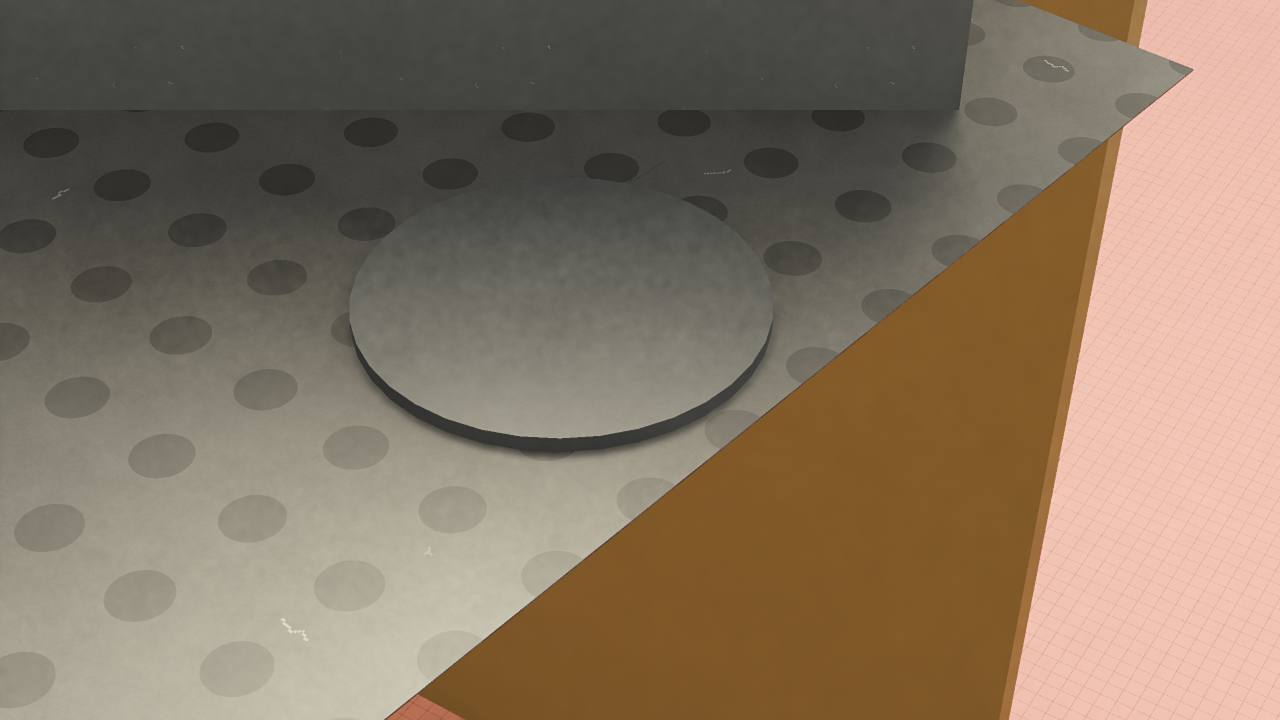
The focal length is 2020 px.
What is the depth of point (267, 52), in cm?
53.8
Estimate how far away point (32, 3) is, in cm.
52.7
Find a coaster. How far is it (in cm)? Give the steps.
Pixel: (561, 314)
Endpoints: (350, 314), (772, 314)
Size in pixels = 772 - 350 = 422 px
Physical size ~ 9.9 cm
Distance = focal length * physical size / size in pixels = 2020 * 9.9 / 422 = 47.4 cm
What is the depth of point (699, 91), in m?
0.548
